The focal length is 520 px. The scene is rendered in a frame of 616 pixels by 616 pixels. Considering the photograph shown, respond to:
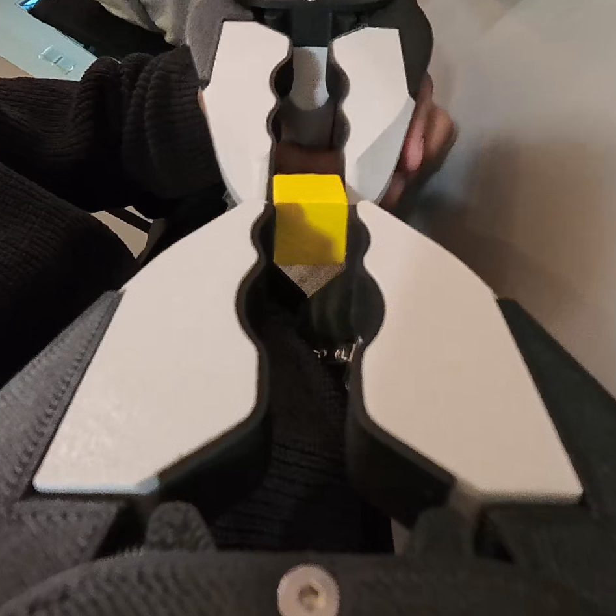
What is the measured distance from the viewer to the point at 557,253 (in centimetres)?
16.7

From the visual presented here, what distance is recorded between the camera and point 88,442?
7.2 centimetres

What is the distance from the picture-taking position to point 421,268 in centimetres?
10.3

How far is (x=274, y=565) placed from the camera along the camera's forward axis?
57 mm

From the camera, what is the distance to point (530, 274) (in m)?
0.172

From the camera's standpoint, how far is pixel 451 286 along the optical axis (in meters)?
0.099

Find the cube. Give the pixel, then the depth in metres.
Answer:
(310, 227), 0.141 metres
